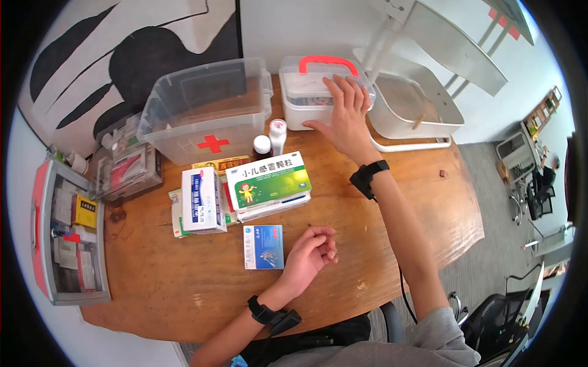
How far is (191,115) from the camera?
0.446 metres

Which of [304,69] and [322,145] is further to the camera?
[322,145]

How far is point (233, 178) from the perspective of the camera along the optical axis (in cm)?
31.7

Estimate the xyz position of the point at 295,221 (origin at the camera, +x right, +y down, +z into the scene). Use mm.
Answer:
(2, 87, 391)

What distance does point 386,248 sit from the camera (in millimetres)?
391

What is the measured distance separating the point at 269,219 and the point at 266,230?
0.035 metres

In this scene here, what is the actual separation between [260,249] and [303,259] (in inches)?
3.73

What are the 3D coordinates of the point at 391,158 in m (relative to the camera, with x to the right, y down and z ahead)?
(0.269, -0.060, 0.472)

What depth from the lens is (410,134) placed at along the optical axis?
440 mm

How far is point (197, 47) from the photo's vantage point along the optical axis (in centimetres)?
30.9

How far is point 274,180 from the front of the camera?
12.71 inches

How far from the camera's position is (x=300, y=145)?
0.449m

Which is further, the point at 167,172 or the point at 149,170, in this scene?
the point at 167,172

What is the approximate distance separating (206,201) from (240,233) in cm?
12.2

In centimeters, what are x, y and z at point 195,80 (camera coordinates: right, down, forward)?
(-23.3, -23.5, 35.4)

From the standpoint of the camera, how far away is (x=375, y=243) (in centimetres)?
39.1

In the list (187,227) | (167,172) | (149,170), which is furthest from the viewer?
(167,172)

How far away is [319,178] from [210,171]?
0.778 feet

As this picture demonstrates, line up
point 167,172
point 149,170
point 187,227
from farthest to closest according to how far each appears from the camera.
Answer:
point 167,172
point 149,170
point 187,227

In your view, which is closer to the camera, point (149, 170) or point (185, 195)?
point (185, 195)

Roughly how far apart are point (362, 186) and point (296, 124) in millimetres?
209

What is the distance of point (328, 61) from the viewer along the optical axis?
1.186ft

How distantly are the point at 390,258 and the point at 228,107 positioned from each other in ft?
1.907
